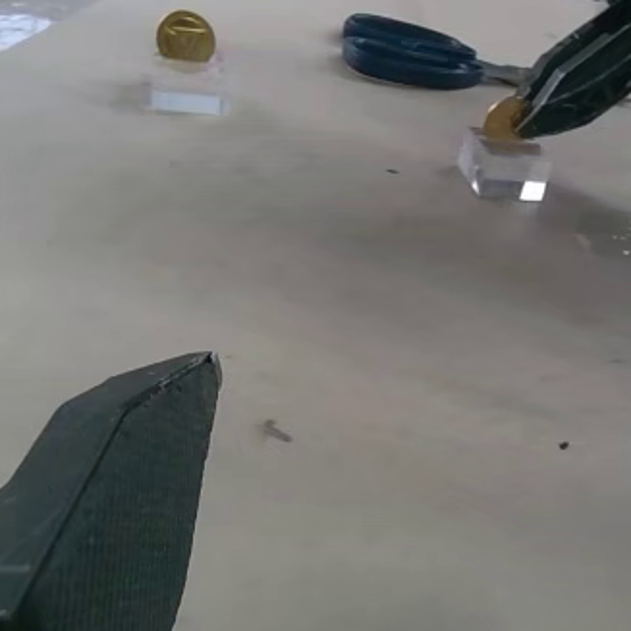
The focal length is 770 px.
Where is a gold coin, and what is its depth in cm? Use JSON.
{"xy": [182, 37], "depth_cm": 30.8}
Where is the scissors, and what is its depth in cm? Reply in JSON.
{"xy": [388, 51], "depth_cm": 39.3}
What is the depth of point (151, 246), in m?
0.226
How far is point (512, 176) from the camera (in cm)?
30.3
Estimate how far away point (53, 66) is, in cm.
31.5
